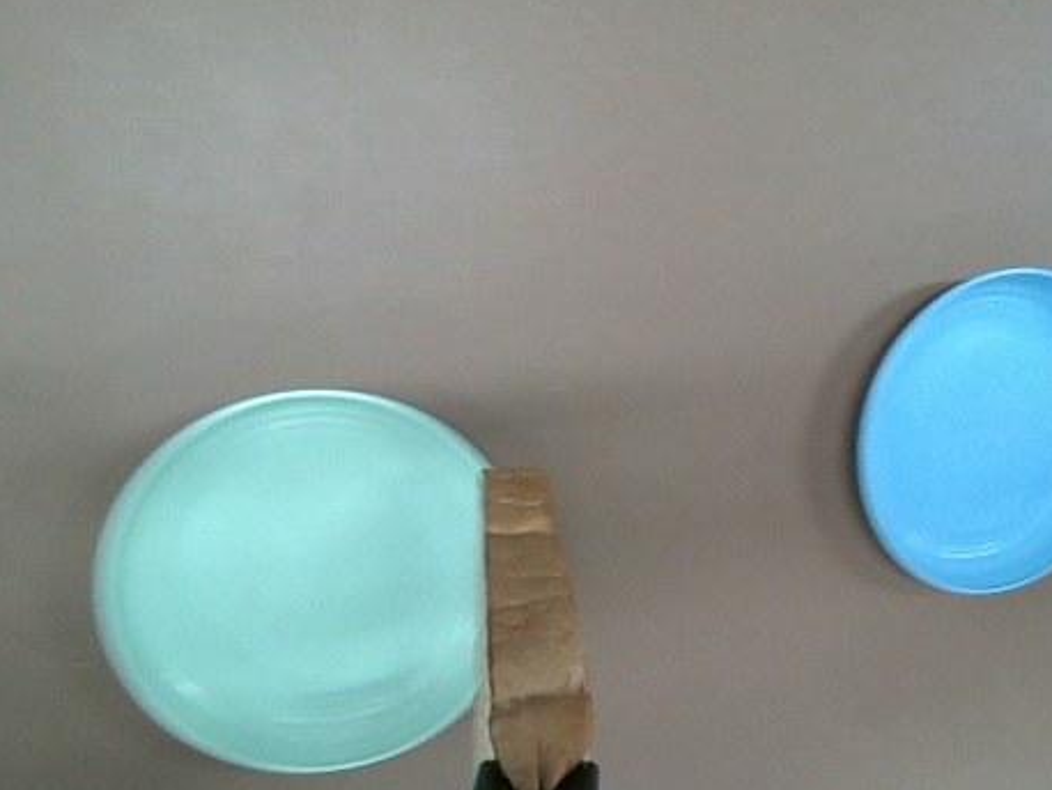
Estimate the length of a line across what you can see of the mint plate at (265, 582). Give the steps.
True span ≈ 19.7 cm
Opposite edges: (280, 772), (295, 392)
Apparent span = √((295 − 280)² + (772 − 392)²) = 380 px
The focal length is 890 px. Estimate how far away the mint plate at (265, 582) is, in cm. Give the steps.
Depth = focal length × true span / apparent span = 890 × 19.7 / 380 = 46.1 cm
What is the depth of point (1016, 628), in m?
0.601
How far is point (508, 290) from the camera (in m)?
0.456
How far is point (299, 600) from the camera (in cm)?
45.7
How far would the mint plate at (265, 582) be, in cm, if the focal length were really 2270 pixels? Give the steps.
Depth = focal length × true span / apparent span = 2270 × 19.7 / 380 = 117.7 cm
